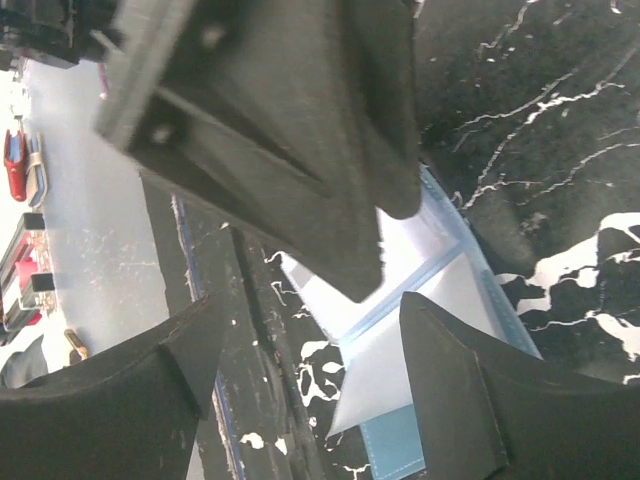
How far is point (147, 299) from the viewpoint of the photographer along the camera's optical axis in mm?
445

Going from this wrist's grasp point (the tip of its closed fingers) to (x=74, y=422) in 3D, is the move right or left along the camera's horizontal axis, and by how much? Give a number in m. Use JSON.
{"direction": "left", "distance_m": 0.030}

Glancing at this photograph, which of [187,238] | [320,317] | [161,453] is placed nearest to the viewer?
[161,453]

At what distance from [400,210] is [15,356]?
1.03 meters

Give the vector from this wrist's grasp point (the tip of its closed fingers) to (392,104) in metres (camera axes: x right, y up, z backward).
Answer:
(0.030, 0.071, -0.012)

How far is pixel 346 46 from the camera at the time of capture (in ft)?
0.32

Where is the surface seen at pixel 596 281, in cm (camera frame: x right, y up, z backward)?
(10.6, -1.6, -16.5)

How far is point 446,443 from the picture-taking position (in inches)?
3.93

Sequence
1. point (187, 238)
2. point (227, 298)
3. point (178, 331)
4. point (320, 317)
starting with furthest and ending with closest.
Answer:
1. point (187, 238)
2. point (227, 298)
3. point (320, 317)
4. point (178, 331)

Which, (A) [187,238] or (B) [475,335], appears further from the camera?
(A) [187,238]

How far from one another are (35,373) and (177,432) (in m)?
0.86

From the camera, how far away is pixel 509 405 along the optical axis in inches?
2.56

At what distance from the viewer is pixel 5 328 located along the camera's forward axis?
857 mm

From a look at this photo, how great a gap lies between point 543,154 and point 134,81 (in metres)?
0.16

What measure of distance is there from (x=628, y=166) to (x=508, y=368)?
0.12 m

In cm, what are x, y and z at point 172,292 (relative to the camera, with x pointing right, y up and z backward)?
(-13.8, -4.9, -40.3)

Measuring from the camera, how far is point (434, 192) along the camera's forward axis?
0.21 meters

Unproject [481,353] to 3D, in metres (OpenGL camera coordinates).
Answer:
(0.032, -0.023, -0.086)

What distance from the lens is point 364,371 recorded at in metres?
0.22

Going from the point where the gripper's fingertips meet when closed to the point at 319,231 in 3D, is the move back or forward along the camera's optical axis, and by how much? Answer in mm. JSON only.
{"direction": "back", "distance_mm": 28}

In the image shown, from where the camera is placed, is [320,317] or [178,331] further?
[320,317]

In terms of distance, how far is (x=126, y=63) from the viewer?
0.10 metres

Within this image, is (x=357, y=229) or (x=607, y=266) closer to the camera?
(x=357, y=229)

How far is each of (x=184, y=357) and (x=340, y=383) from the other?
0.580ft

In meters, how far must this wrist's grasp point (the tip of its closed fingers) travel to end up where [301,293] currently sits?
0.11

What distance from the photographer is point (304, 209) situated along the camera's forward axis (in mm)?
119
